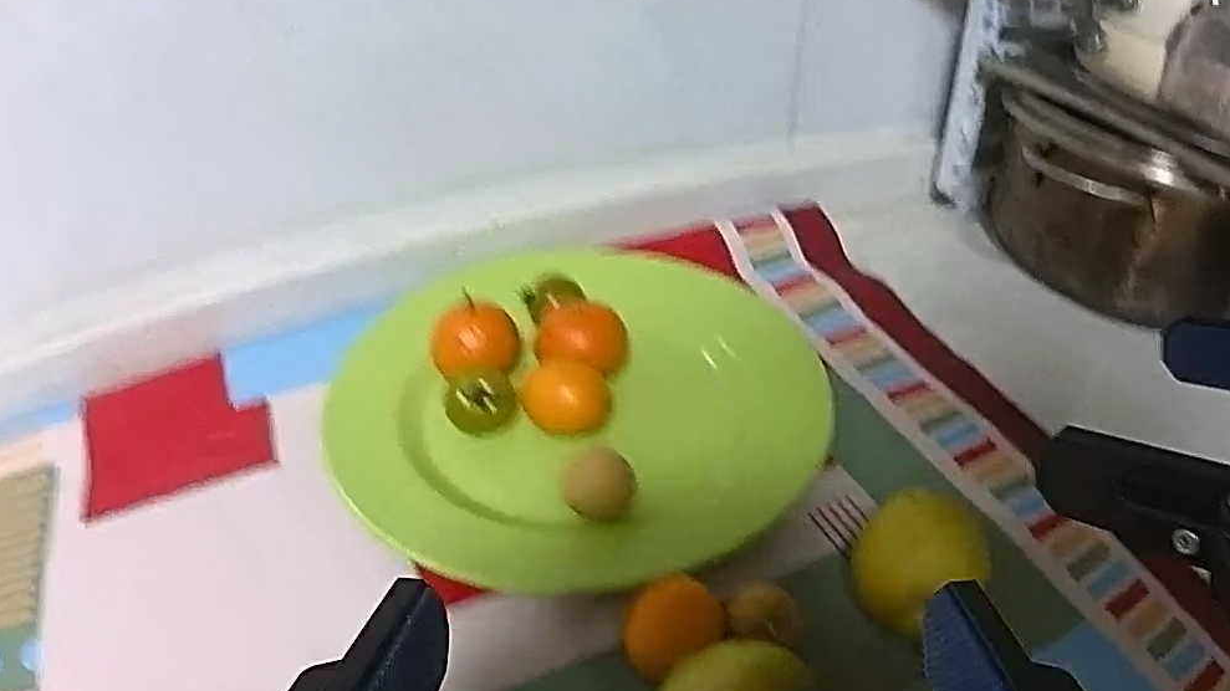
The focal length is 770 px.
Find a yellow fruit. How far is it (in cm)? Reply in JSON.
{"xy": [919, 559], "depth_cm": 23.4}
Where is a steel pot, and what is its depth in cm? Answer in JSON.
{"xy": [1106, 236], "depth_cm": 40.6}
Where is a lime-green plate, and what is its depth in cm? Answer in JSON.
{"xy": [720, 404], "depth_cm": 34.1}
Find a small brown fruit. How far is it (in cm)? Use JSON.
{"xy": [764, 612], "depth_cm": 23.8}
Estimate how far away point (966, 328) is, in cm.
41.6
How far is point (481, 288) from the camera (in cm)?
38.7
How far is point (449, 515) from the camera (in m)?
0.28
